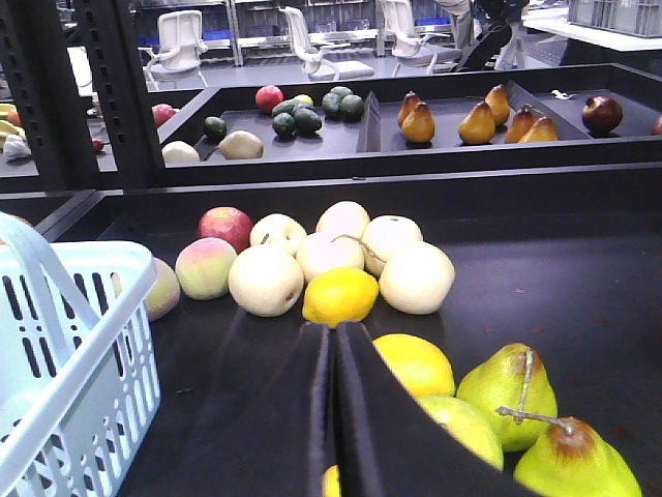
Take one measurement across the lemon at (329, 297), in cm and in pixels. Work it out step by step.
True size ≈ 7.8 cm
Opposite edges: (304, 297), (375, 297)
Size in pixels = 375 - 304 = 71 px
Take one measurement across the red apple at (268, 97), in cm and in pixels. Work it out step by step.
True size ≈ 8.1 cm
Opposite edges: (258, 107), (278, 88)
Size in pixels = √((278 - 258)² + (107 - 88)²) = 28 px
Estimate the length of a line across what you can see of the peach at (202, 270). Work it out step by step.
True size ≈ 8.0 cm
Opposite edges: (196, 299), (211, 237)
Size in pixels = √((211 - 196)² + (299 - 237)²) = 64 px
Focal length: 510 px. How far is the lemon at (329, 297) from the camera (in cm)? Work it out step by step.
Distance = focal length · true size / size in pixels = 510 · 7.8 / 71 = 56.0 cm
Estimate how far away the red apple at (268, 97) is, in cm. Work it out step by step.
Distance = focal length · true size / size in pixels = 510 · 8.1 / 28 = 147.5 cm
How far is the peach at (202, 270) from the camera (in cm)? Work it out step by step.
Distance = focal length · true size / size in pixels = 510 · 8.0 / 64 = 63.8 cm
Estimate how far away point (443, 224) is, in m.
0.795
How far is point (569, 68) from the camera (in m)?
1.477
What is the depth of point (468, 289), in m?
0.625
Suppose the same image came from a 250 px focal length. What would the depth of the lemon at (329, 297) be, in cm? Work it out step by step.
Distance = focal length · true size / size in pixels = 250 · 7.8 / 71 = 27.5 cm
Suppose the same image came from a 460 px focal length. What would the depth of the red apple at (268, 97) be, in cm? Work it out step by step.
Distance = focal length · true size / size in pixels = 460 · 8.1 / 28 = 133.1 cm
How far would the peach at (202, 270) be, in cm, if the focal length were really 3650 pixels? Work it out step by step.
Distance = focal length · true size / size in pixels = 3650 · 8.0 / 64 = 456.2 cm
